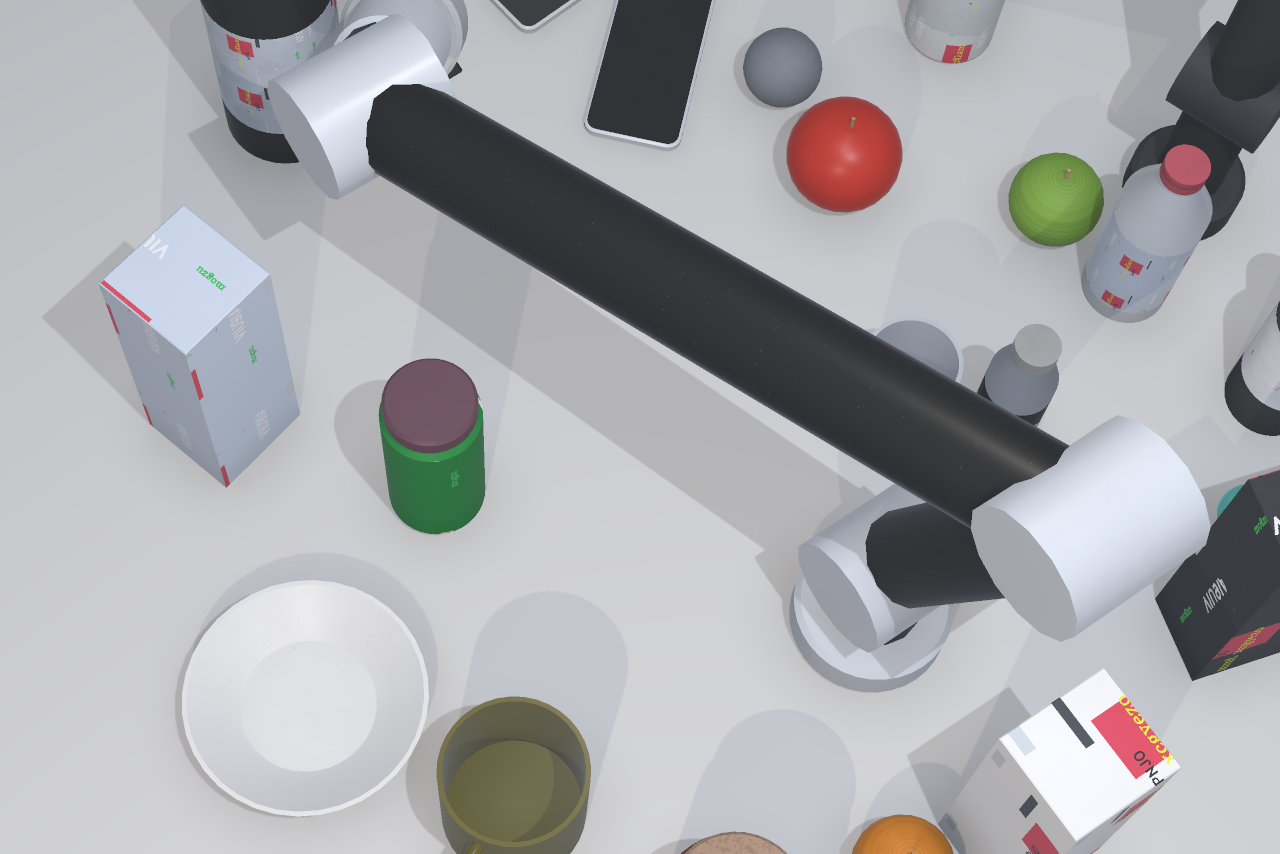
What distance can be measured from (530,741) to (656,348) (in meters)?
0.294

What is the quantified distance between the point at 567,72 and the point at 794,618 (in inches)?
17.79

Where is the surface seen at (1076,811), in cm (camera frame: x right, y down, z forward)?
(23.8, 21.0, 121.2)

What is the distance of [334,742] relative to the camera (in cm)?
140.3

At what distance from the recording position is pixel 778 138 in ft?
5.268

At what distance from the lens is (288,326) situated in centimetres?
152.4

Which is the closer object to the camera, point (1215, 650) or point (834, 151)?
point (1215, 650)

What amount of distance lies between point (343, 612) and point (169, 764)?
144mm

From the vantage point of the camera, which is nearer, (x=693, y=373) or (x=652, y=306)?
(x=652, y=306)

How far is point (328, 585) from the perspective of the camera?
1423 mm

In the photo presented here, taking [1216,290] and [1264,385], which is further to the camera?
[1216,290]

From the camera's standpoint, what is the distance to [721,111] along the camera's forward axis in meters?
1.613

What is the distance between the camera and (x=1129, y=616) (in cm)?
146.9

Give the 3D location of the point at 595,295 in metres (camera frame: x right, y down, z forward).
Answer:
(-0.024, -0.072, 1.214)

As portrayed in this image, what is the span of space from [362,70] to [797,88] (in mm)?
404

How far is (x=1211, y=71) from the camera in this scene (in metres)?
1.447

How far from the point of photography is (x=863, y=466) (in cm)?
150.4
